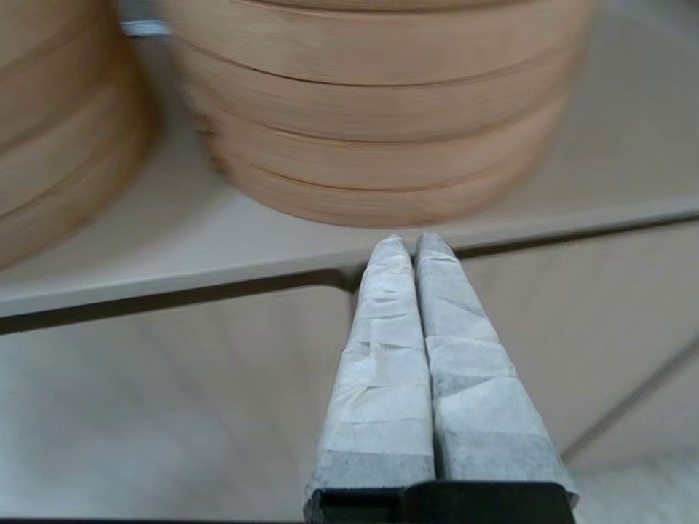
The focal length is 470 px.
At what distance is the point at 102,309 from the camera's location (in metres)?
0.29

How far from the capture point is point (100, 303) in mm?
296

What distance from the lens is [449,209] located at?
29.7cm

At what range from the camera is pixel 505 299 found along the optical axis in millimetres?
360

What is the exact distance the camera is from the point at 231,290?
0.30 m

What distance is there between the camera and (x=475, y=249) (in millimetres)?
317
